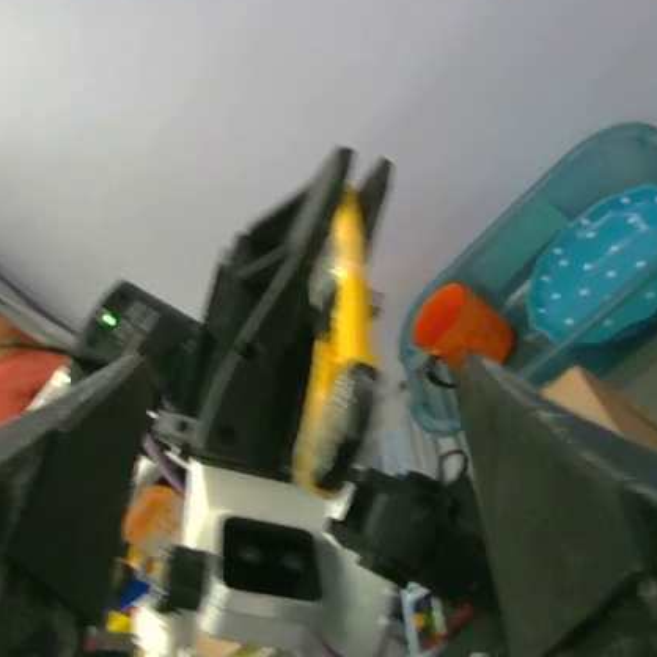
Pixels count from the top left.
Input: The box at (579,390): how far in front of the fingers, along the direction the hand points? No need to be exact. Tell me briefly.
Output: Looking down the gripper's axis, the fingertips are behind the box at (579,390) by 0.10 m.
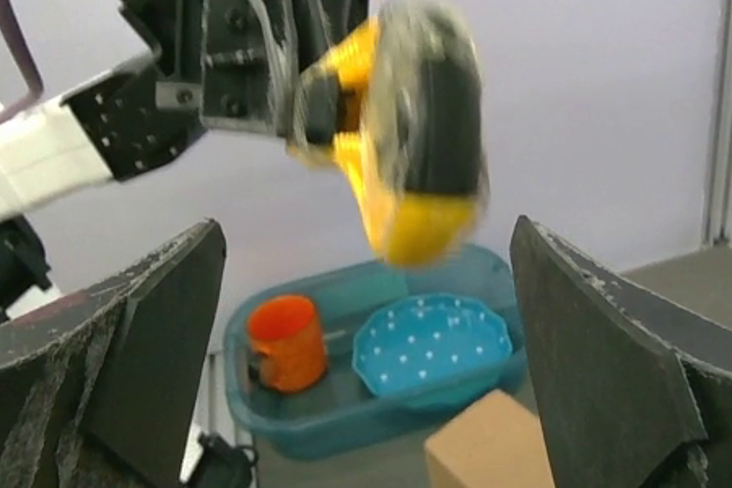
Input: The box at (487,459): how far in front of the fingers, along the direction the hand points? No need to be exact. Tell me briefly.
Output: Looking down the gripper's axis, the fingertips are behind the box at (487,459) by 0.02 m.
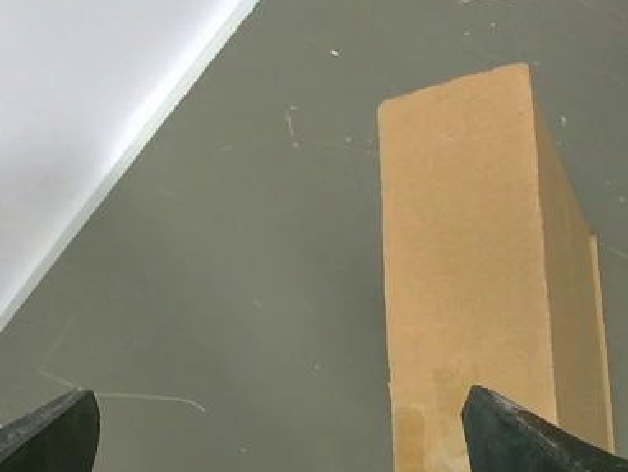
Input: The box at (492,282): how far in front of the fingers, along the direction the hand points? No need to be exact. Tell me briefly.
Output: Looking down the gripper's axis, the fingertips are behind the box at (492,282) by 0.09 m.
